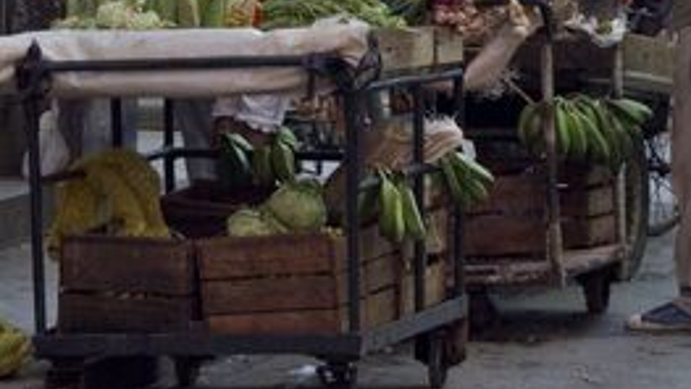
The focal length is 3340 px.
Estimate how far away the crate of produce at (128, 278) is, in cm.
840.6
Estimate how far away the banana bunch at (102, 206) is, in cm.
859.4
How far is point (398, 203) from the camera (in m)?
8.633
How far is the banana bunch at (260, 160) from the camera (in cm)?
911.7
